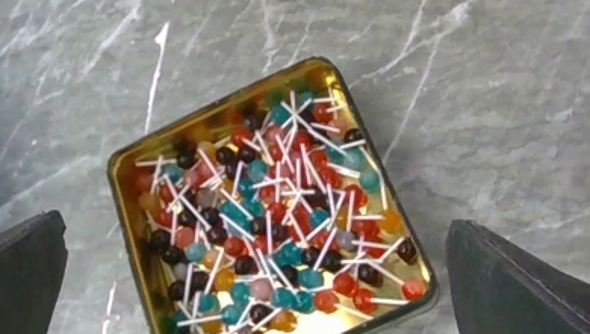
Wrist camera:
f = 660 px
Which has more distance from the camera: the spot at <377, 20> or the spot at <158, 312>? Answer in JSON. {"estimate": "spot at <377, 20>"}
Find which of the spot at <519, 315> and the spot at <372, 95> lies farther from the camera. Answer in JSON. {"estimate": "spot at <372, 95>"}
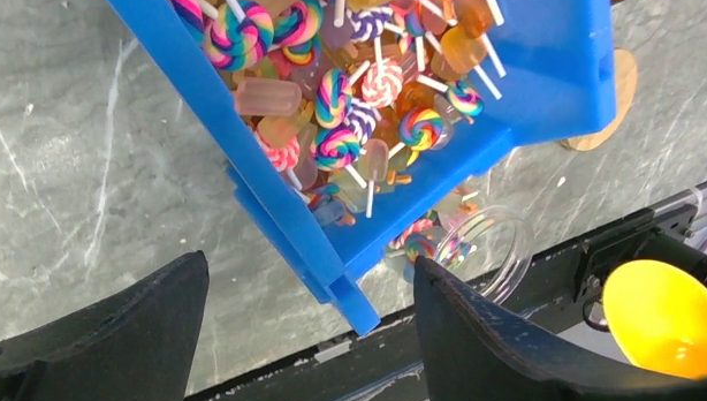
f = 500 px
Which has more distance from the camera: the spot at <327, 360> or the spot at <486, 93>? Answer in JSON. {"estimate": "spot at <327, 360>"}
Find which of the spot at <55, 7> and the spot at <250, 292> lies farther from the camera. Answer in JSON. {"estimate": "spot at <250, 292>"}
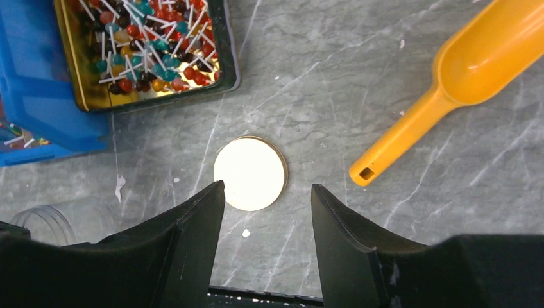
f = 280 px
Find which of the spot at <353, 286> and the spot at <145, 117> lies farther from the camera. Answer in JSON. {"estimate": "spot at <145, 117>"}
